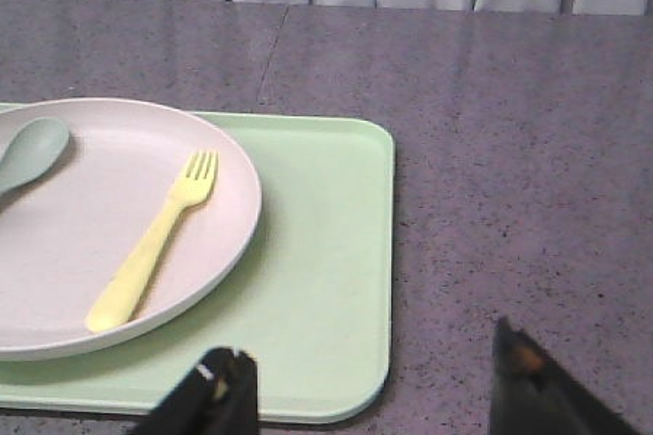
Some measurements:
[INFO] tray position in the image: (x=325, y=287)
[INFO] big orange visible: NO
